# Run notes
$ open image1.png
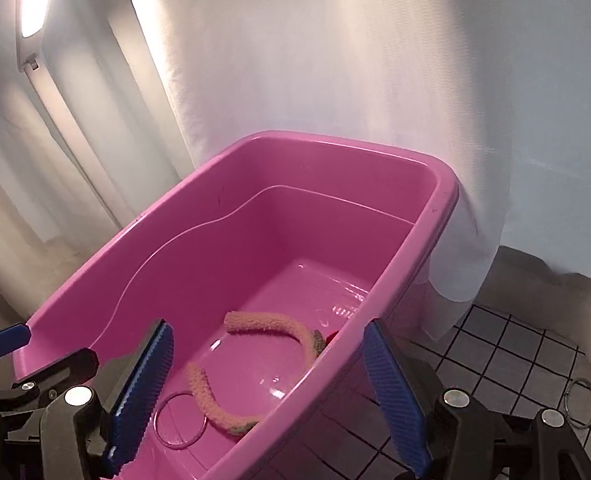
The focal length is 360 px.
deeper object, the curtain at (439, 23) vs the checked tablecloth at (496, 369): The checked tablecloth
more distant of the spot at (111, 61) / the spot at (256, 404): The spot at (111, 61)
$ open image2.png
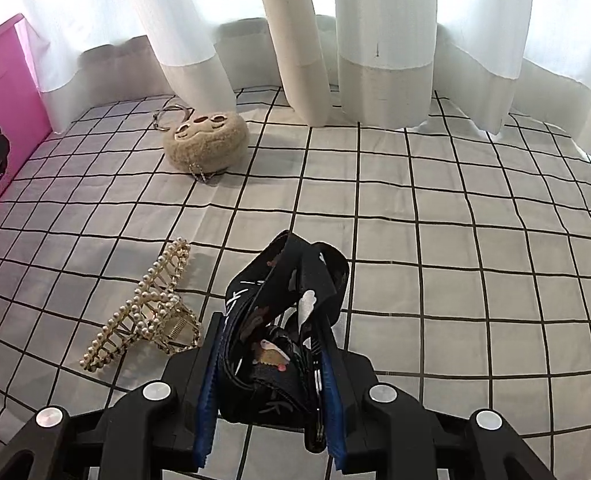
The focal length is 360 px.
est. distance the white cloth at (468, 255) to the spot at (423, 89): 16.5 cm
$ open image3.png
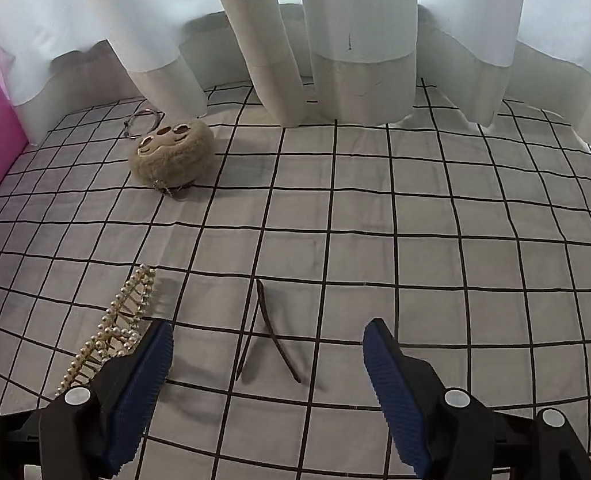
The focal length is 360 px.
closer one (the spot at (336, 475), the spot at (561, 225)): The spot at (336, 475)
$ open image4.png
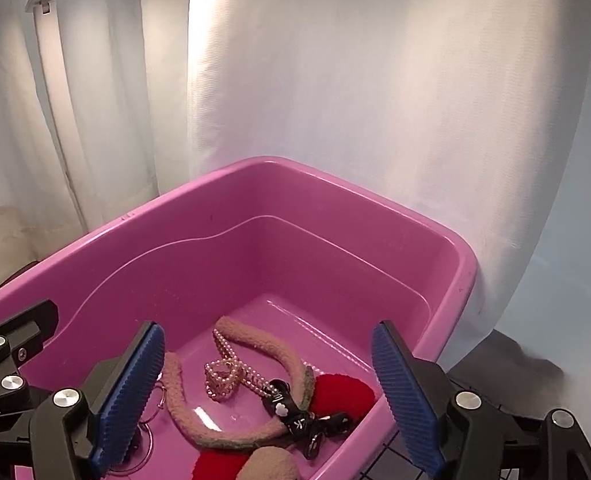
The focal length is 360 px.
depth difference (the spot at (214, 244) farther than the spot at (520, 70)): 20.4 cm
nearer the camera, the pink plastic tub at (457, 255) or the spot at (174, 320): The pink plastic tub at (457, 255)
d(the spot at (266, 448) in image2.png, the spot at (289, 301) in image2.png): 11.3 cm
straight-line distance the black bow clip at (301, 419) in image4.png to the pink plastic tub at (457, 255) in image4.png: 19.5 cm
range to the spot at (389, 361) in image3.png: 9.4 cm
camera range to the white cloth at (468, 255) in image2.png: 24.0 cm
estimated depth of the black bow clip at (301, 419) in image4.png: 29.2 cm
